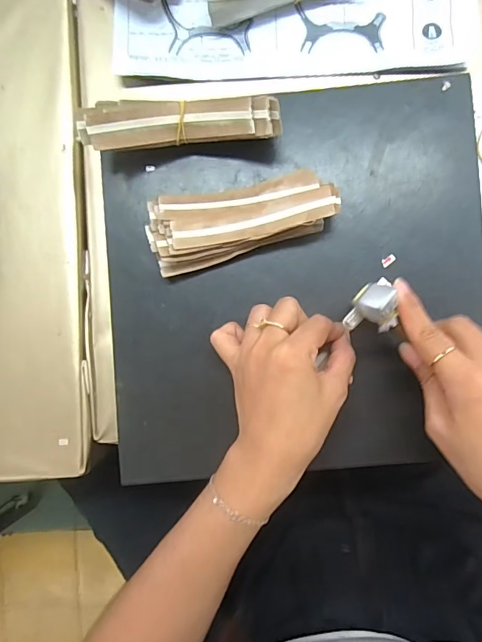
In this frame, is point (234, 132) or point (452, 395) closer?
point (452, 395)

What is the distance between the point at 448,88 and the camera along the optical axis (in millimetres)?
325

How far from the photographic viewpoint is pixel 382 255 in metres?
0.327

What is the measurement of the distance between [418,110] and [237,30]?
0.169 metres

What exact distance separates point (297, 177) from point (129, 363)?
19.8cm

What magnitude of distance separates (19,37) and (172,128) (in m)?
0.178

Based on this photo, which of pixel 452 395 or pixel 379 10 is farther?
pixel 379 10

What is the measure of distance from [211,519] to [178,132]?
0.913 feet

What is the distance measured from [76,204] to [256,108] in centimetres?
17.8

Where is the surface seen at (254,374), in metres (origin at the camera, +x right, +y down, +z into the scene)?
(0.010, 0.036, 0.279)

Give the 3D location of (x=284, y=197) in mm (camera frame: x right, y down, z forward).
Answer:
(34, -93, 317)

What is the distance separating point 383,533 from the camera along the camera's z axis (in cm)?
38.8

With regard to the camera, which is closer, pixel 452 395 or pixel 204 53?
pixel 452 395

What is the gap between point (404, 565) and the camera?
14.39 inches

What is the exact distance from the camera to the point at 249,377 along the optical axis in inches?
11.15

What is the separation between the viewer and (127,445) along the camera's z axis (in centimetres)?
34.4

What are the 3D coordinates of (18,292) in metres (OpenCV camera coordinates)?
(-0.186, -0.024, 0.371)

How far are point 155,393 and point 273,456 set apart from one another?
0.123 m

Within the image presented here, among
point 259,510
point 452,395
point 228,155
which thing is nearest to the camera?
point 452,395

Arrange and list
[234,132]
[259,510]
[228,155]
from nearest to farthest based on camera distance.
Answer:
[259,510]
[234,132]
[228,155]

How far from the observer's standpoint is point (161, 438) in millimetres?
343

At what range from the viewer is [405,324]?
26.5 cm

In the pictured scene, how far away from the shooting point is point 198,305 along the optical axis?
1.122 ft
